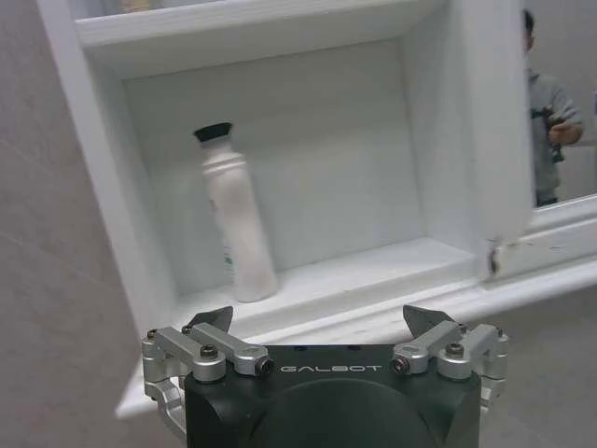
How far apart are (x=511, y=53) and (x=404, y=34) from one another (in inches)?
4.28

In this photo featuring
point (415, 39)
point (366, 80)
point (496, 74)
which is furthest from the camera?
point (366, 80)

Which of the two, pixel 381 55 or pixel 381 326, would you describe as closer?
pixel 381 326

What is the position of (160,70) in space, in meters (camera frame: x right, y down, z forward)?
(-0.121, -0.140, 0.320)

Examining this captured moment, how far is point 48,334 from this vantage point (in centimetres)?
35.1

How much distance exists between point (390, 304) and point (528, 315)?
0.873ft

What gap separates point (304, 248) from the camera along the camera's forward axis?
0.384 meters

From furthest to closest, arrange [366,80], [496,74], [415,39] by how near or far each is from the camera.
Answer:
[366,80] → [415,39] → [496,74]

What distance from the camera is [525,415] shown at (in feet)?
1.554

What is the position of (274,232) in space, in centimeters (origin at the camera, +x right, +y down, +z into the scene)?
(-2.5, 0.3, 37.7)

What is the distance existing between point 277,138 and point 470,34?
0.602 feet

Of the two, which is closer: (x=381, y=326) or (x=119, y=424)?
(x=381, y=326)

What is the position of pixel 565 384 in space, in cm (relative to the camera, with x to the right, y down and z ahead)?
(35.0, 20.2, 47.7)

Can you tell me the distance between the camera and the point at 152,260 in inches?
11.97

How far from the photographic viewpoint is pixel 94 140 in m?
0.251

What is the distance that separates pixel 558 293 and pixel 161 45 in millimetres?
370

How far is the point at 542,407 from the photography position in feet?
1.564

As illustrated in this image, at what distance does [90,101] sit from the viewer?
9.71 inches

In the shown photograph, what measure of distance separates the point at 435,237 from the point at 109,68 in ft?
1.080

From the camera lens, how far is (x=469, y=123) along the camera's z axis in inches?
10.79

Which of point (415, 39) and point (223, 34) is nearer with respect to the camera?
point (223, 34)

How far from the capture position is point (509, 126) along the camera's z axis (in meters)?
0.279

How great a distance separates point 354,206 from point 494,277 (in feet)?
0.487
